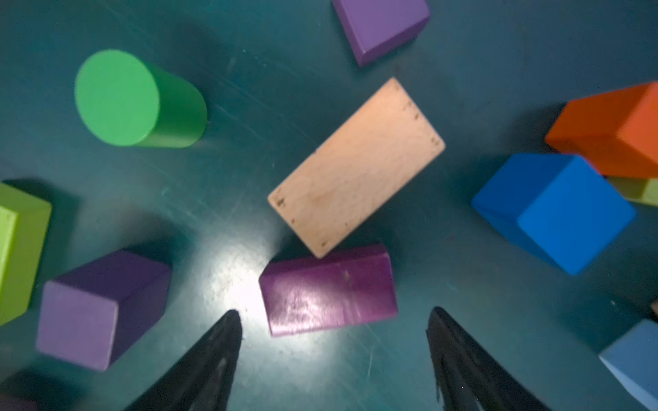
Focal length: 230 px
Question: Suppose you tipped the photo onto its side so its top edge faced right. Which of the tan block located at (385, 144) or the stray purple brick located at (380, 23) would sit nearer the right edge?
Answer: The stray purple brick

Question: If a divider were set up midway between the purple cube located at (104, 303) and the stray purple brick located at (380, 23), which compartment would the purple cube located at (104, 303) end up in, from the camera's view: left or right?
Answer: Left

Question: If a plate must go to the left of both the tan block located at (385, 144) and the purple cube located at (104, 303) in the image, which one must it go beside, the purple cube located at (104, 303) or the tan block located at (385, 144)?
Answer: The purple cube

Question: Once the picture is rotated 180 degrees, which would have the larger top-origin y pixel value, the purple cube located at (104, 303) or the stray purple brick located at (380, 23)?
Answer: The stray purple brick

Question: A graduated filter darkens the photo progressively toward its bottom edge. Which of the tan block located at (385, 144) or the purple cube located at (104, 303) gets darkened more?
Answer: The purple cube

